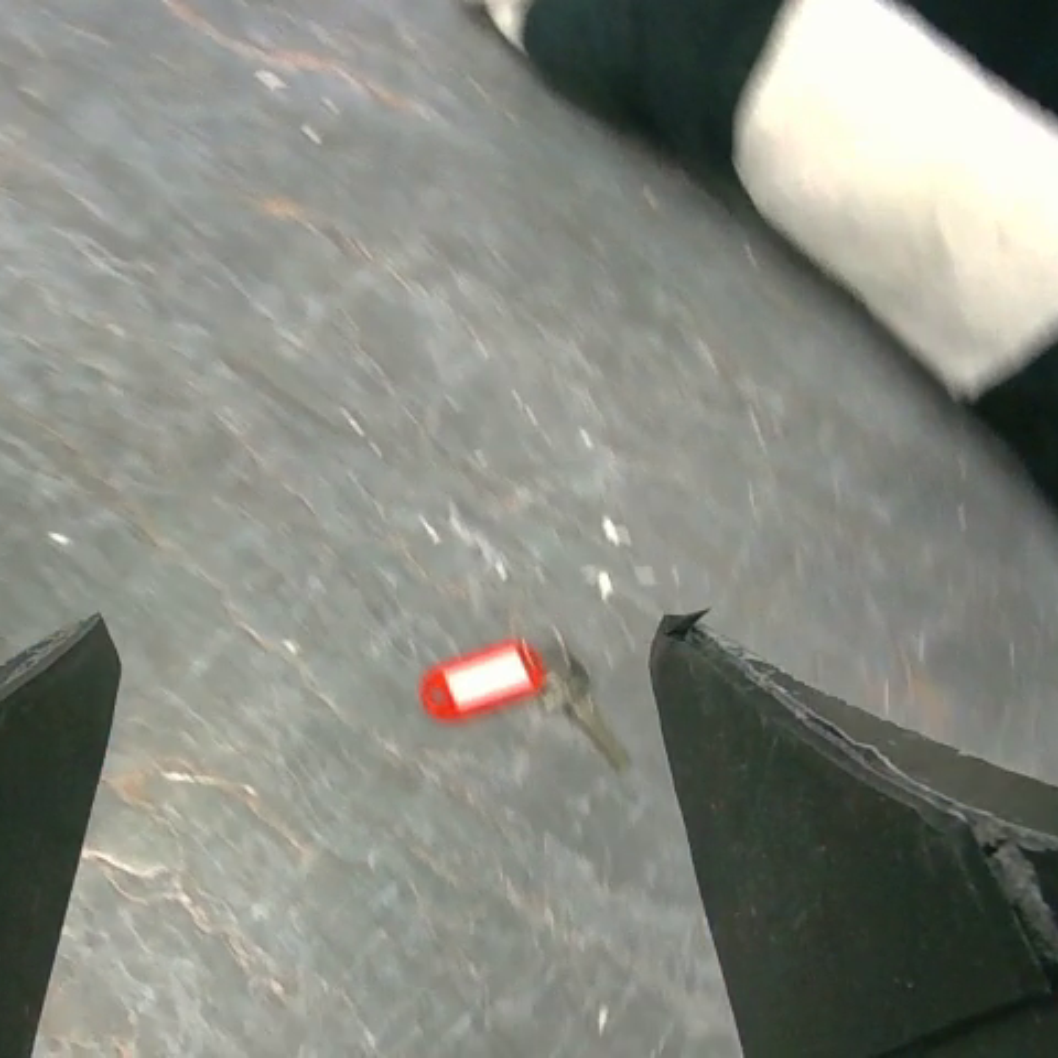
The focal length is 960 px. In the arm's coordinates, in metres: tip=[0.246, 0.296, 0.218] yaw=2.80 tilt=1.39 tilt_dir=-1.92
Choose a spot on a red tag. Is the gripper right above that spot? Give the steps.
Red tag: at (490, 677)
Where the gripper would land: (355, 865)
Gap right in the picture ≈ 0.050 m
Gap up in the picture ≈ 0.069 m
Picture right, in the arm's axes = (cos(yaw), sin(yaw)) = (cos(2.80), sin(2.80)) = (-0.942, 0.335)
Picture up, in the arm's axes = (-sin(yaw), cos(yaw)) = (-0.335, -0.942)
Move = gap right × picture right + gap up × picture up = 0.050 × (-0.942, 0.335) + 0.069 × (-0.335, -0.942) = (-0.070, -0.048) m
New position = tip + move = (0.246, 0.296) + (-0.070, -0.048) = (0.176, 0.248) m
Distance to move = √((-0.070)² + (-0.048)²) = 0.085 m
Lined up (within 0.02 m)? 0.085 ≥ 0.02, so no
